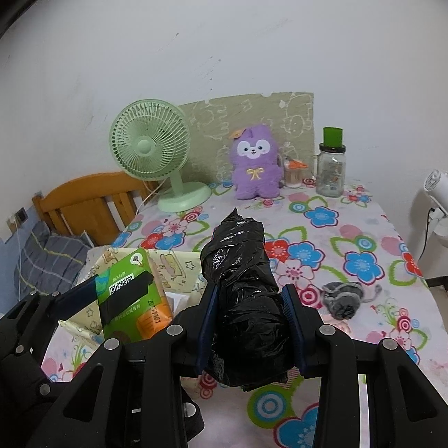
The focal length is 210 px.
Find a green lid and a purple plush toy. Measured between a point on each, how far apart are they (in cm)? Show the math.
Green lid: at (333, 137), depth ≈ 45.9 cm
Purple plush toy: at (255, 161), depth ≈ 54.0 cm
Gap across the image ≈ 19.8 cm
Depth gap = 54.0 − 45.9 = 8.1 cm
Straight-line distance = √(gap across the image² + depth gap²) = √(19.8² + 8.1²) = 21.4 cm
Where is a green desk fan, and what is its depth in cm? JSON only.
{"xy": [152, 151], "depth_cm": 42.5}
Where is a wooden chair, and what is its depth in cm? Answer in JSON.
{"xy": [86, 200], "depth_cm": 74.4}
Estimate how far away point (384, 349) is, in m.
0.061
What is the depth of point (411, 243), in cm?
78.6
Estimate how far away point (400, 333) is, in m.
0.226
